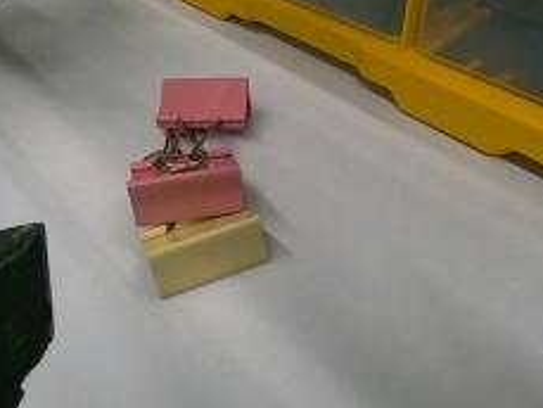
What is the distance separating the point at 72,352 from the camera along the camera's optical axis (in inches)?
6.67

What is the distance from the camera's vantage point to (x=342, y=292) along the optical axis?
0.596 ft

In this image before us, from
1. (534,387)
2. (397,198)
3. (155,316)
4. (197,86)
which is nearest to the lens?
(534,387)

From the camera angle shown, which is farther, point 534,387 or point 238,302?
point 238,302

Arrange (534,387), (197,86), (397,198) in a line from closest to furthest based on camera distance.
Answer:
1. (534,387)
2. (397,198)
3. (197,86)

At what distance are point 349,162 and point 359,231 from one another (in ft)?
0.13

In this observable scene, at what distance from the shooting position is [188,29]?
0.33 metres

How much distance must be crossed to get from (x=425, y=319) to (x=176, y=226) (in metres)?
0.10

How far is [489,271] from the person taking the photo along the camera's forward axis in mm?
185

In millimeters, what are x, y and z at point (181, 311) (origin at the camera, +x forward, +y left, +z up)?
(179, 32, -38)

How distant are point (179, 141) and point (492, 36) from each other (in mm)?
140

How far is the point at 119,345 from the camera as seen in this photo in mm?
171

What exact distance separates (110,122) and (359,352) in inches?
6.70

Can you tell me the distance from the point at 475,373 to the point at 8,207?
193mm

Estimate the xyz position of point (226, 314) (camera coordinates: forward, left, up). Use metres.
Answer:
(0.177, 0.016, -0.038)

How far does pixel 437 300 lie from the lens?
0.584ft

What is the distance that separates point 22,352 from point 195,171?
11.8 centimetres

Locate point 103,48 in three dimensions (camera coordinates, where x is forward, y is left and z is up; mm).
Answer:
(313, 104, 96)

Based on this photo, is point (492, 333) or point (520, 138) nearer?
point (492, 333)

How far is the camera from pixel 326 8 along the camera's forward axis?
27.1cm

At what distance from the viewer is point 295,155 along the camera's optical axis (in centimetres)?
23.4

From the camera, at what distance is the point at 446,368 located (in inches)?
6.31

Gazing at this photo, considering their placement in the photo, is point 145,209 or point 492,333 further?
point 145,209
